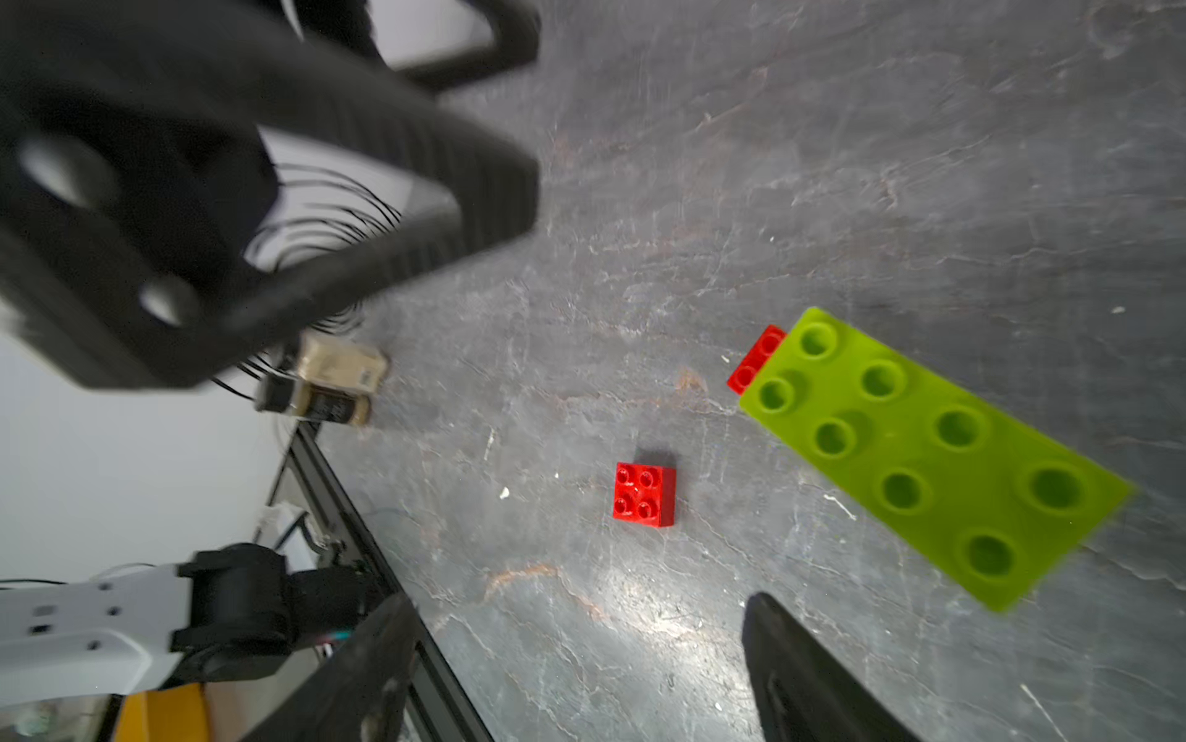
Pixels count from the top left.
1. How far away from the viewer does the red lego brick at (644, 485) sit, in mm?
About 239 millimetres.
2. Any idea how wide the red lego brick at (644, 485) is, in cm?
About 3.5 centimetres.
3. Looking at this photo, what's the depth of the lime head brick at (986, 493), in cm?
About 8.0 centimetres.
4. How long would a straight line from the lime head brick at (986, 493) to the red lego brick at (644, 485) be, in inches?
About 6.7 inches.
